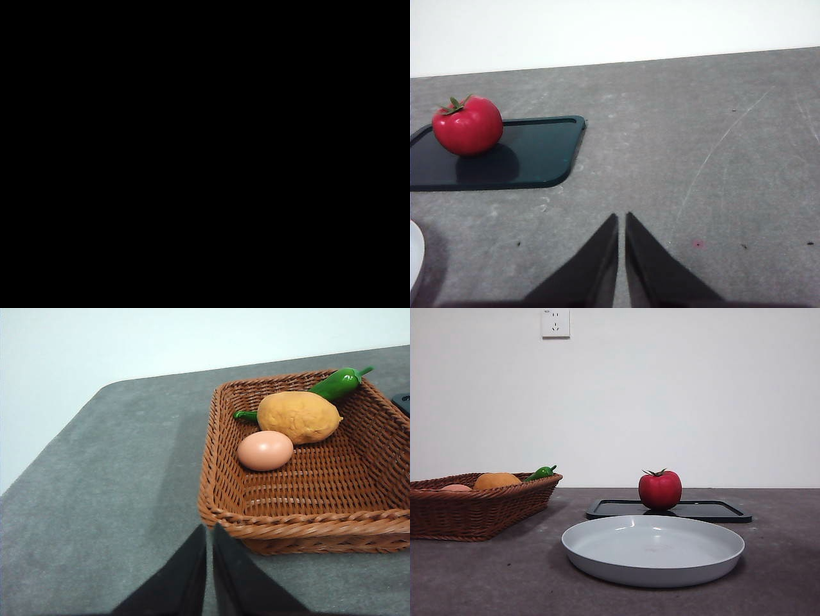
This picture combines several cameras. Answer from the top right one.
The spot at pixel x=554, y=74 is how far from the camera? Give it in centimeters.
65.8
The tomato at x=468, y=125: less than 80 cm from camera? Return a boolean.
true
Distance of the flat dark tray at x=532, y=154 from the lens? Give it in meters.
0.378
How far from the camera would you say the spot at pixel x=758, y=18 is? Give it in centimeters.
62.7
